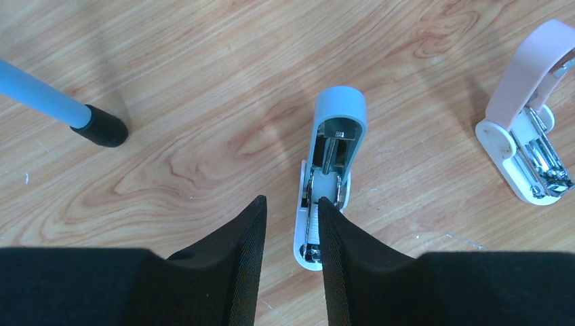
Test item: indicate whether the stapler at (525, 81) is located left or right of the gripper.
right
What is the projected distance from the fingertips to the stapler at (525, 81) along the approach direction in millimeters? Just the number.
28
